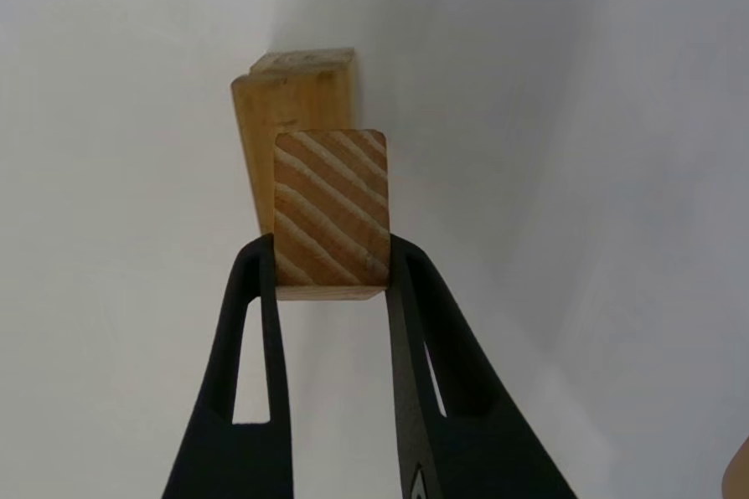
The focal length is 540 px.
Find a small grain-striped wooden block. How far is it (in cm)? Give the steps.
Pixel: (330, 162)
Edges: (274, 214), (388, 214)
Apparent size = 388 − 274 = 114 px
True size ≈ 2.4 cm
Distance = focal length × true size / apparent size = 540 × 2.4 / 114 = 11.4 cm
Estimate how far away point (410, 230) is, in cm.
20.3
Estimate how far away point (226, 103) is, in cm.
18.7
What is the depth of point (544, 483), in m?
0.069
